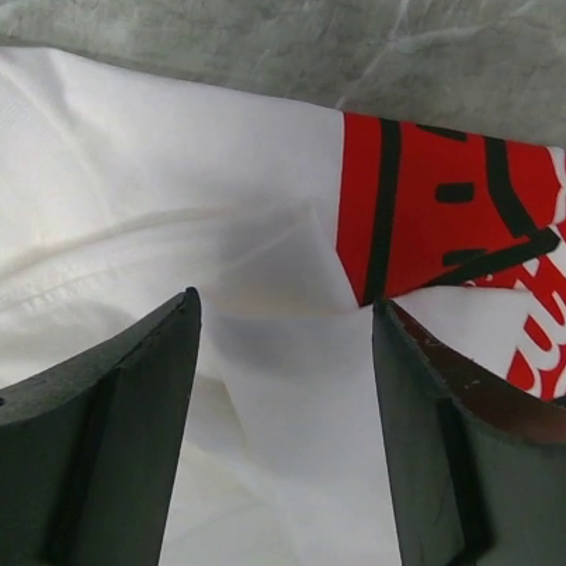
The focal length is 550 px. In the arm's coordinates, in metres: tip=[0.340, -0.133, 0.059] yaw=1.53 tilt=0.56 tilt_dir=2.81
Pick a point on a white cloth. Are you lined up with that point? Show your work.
White cloth: pixel (48, 193)
Going straight down, the gripper lands at: (273, 268)
Gap right in the picture ≈ -0.070 m
Gap up in the picture ≈ 0.022 m
Picture right, in the arm's axes = (cos(yaw), sin(yaw)) = (cos(1.53), sin(1.53)) = (0.041, 0.999)
Picture up, in the arm's axes = (-sin(yaw), cos(yaw)) = (-0.999, 0.041)
Move = gap right * picture right + gap up * picture up = -0.070 * (0.041, 0.999) + 0.022 * (-0.999, 0.041) = (-0.025, -0.069) m
Target = tip + move = (0.340, -0.133) + (-0.025, -0.069) = (0.315, -0.202) m
Length of the move = sqrt((-0.025)^2 + (-0.069)^2) = 0.073 m
Lined up (within 0.02 m)? 0.073 >= 0.02, so no
